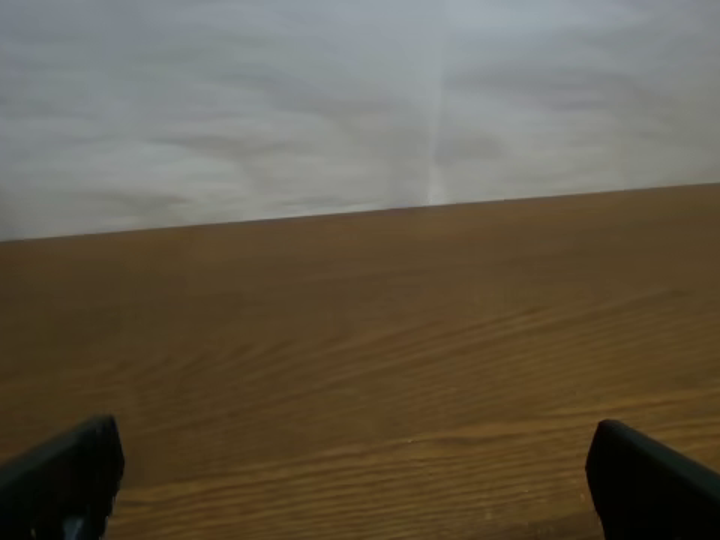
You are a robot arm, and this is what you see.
Input: Guess how far the pale wall at (360, 90) is from the lens.
Output: 59.0 cm.
Input: Can you tell how far the spot at (549, 300) is from the camera?
Output: Close to 47.8 cm.
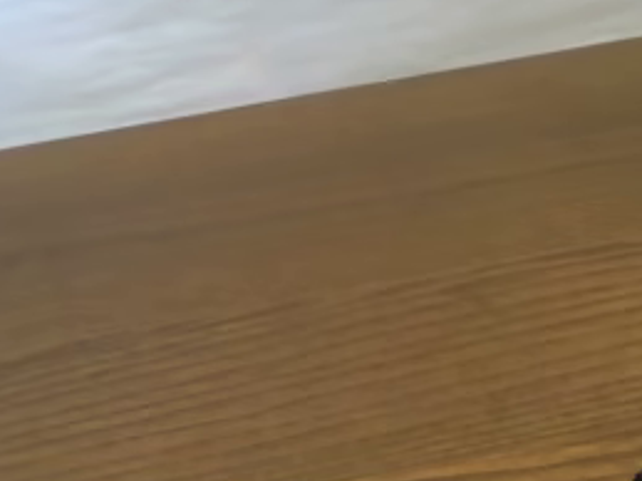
Input: Guess how far the spot at (501, 137) is from the lens.
Output: 55.5 cm.
Input: Can you tell how far the spot at (529, 207) is from the camera?
Output: Close to 48.1 cm.
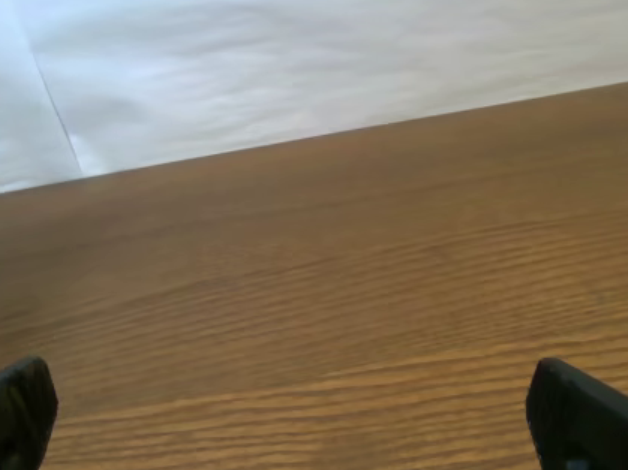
Input: Guess how far the white wall at (263, 47) is from the lens.
Output: 56.8 cm.
Input: Can you tell how far the spot at (0, 292) is from the camera?
Output: Close to 43.7 cm.
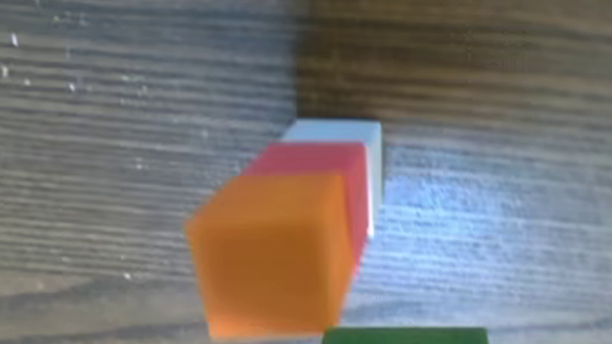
Input: Guess how far the white cube at (341, 138) is from the lens.
Output: 16.4 cm.
Input: Can you tell how far the orange cube at (270, 251) is from the camera?
Output: Close to 11.6 cm.
